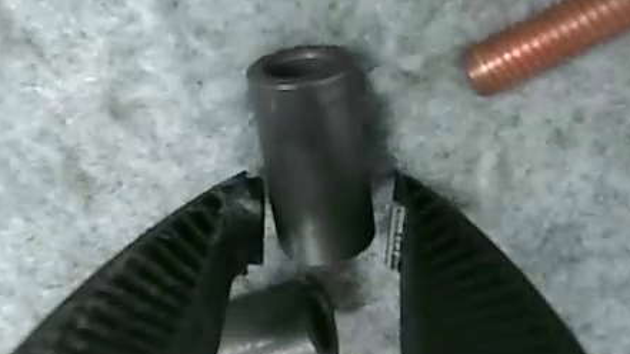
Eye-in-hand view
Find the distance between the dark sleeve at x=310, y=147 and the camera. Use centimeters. 10.8 centimeters
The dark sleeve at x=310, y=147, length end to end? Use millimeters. 40 millimeters
